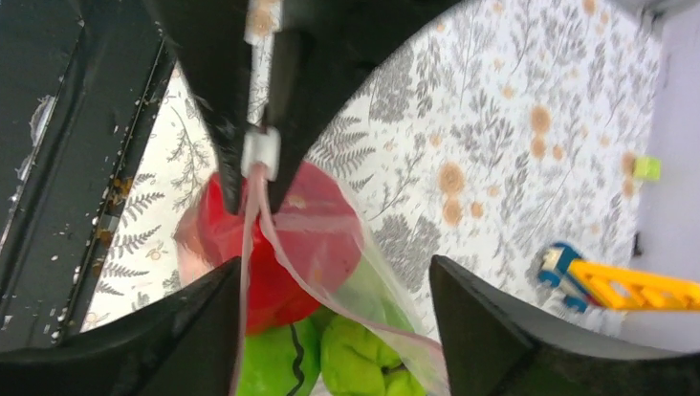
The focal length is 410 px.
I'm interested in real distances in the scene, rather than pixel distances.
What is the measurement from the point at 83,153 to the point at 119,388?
36.4 cm

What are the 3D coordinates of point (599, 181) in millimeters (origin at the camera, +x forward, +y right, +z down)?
(636, 380, -25)

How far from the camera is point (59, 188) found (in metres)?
0.347

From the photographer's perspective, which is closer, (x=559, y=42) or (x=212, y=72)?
(x=212, y=72)

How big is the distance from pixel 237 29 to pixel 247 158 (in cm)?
4.7

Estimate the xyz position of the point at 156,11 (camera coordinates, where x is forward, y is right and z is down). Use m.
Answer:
(0.077, -0.036, -0.035)

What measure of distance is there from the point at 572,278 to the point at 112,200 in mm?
542

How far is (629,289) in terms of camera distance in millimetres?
488

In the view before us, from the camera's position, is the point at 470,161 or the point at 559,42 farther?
the point at 559,42

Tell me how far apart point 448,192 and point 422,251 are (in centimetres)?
8.1

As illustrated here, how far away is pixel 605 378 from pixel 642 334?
73.5 cm

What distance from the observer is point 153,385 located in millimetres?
72

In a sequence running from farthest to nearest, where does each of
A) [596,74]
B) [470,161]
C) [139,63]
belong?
1. [596,74]
2. [470,161]
3. [139,63]

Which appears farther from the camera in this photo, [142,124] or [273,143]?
[142,124]

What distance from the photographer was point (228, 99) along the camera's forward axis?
0.338 feet

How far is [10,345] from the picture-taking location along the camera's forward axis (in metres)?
0.323

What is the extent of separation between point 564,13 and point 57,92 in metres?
0.663

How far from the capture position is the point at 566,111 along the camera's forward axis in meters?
0.617

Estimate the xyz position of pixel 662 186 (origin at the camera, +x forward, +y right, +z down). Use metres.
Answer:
(0.668, 0.500, -0.019)

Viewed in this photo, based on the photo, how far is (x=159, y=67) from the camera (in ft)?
1.277

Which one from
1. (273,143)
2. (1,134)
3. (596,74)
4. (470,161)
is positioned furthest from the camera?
(596,74)

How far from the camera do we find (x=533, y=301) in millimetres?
563

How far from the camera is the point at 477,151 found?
1.775 feet
